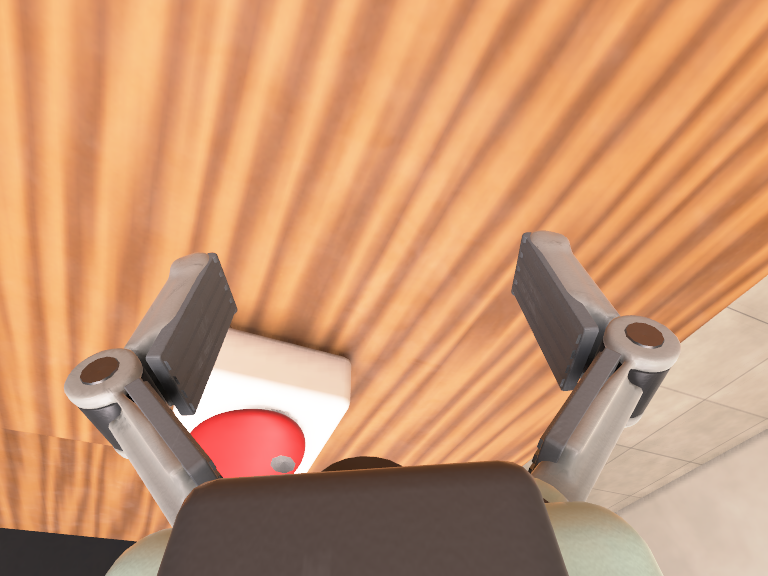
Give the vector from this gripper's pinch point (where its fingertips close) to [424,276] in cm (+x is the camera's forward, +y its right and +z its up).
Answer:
(28.8, 4.6, 0.6)

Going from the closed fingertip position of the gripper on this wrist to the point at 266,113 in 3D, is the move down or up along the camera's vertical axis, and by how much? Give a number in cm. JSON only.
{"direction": "up", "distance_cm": 13.0}

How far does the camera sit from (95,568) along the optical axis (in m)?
1.469

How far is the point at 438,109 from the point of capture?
0.319 meters

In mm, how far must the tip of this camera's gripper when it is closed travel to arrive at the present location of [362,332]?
343

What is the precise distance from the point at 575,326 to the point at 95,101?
14.47 inches

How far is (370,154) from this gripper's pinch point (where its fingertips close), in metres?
0.229

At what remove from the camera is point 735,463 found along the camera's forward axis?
237.9 centimetres

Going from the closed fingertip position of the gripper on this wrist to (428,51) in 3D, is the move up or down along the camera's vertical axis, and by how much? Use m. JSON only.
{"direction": "up", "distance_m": 0.165}

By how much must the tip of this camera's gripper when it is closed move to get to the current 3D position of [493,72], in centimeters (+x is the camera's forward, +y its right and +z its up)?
(16.7, 8.6, 15.6)

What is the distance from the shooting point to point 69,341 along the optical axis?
0.465 meters

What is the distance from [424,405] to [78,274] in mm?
438

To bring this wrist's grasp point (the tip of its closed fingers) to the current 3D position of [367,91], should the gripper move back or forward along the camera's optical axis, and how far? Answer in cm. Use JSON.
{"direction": "forward", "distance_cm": 17.2}

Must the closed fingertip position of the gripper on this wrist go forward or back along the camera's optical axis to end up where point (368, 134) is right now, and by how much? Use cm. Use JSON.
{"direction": "forward", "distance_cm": 19.3}

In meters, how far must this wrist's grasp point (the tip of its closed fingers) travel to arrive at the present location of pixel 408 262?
0.278

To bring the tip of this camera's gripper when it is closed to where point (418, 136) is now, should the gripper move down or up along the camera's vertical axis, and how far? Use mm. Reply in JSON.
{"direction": "up", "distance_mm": 118}

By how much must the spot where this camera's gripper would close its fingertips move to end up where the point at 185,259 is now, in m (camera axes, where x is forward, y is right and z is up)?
(-0.013, -0.057, 0.003)

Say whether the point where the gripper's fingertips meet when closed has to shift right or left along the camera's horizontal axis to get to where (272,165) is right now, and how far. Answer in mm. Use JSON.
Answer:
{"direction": "left", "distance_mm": 90}

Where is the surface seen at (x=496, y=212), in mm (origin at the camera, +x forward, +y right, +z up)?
(379, 105, 71)

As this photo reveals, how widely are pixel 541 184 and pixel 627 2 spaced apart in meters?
0.136
